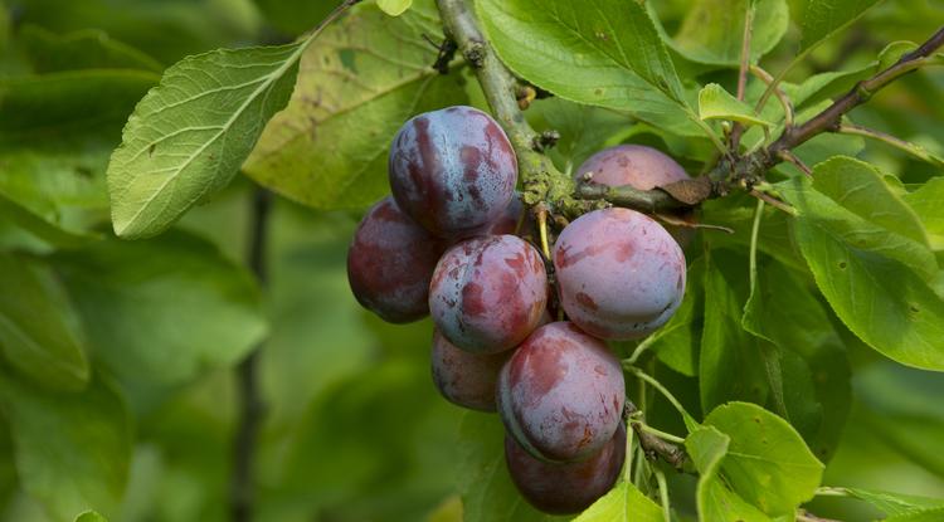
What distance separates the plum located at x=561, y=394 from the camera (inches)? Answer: 19.7in.
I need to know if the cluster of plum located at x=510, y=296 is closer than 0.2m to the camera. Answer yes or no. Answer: No.
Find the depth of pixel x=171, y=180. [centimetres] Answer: 53.5cm.
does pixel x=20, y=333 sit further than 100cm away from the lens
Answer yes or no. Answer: No.
